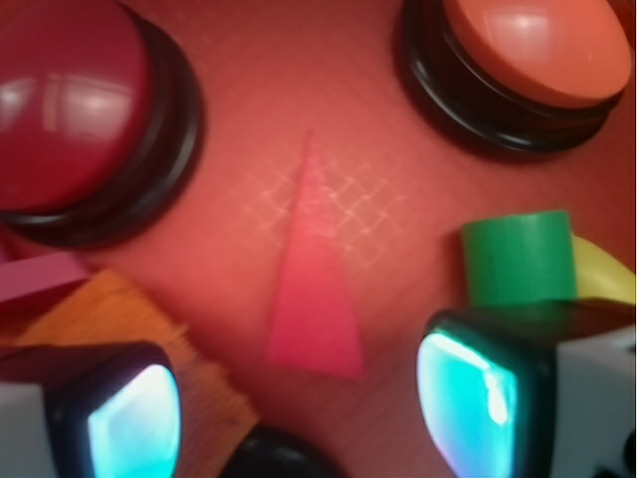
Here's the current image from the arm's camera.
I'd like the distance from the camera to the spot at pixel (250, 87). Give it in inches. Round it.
5

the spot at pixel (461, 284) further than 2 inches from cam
yes

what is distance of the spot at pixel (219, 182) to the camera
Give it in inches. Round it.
4

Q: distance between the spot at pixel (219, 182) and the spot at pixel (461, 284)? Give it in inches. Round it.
4

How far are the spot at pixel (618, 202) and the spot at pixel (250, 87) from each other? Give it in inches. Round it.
6

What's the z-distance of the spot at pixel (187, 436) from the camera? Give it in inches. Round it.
3

